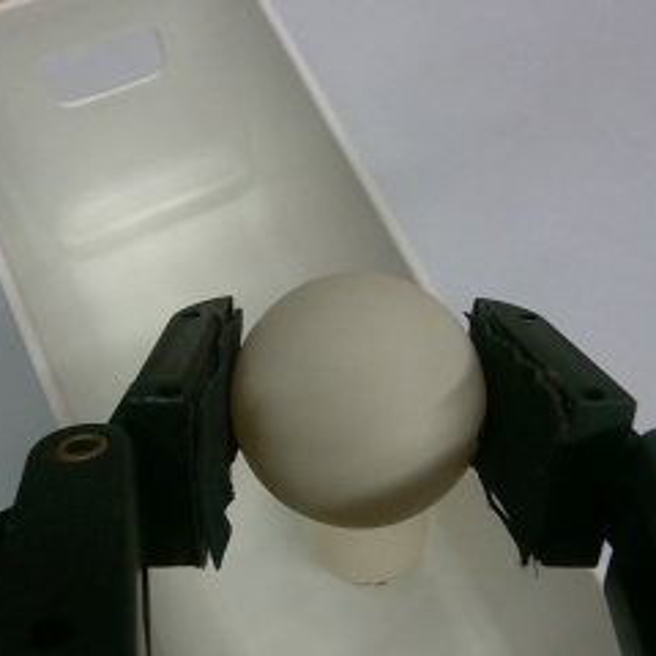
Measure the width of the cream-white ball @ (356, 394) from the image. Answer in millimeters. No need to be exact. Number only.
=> 39
